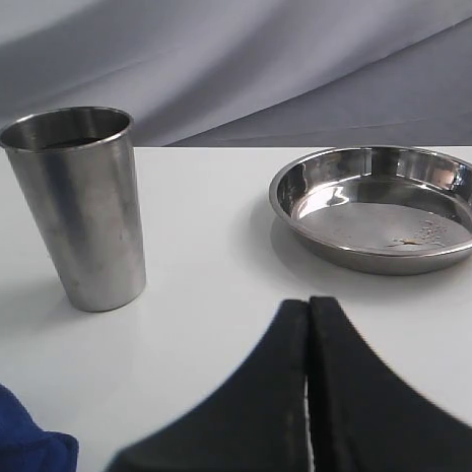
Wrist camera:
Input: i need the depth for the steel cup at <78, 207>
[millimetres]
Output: 335
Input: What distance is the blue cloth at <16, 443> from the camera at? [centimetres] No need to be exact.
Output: 27
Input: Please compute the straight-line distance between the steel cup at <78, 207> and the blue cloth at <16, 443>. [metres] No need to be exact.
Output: 0.14
